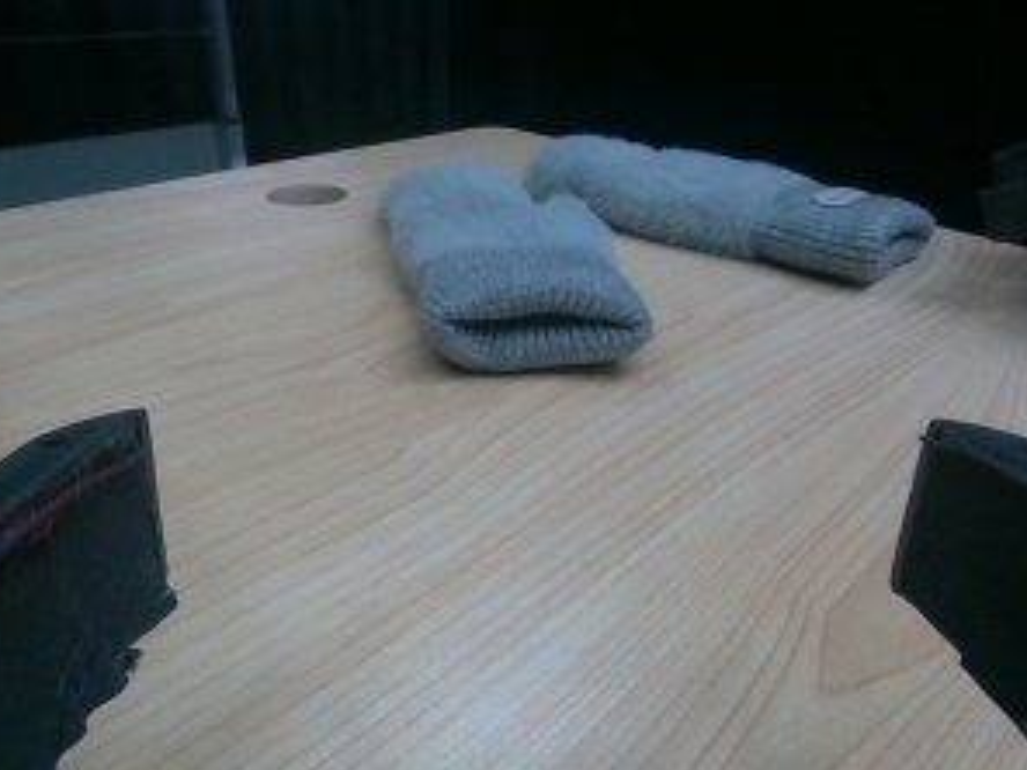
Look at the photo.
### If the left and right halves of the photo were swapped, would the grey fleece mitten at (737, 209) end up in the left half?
yes

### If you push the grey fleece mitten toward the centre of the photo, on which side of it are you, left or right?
right

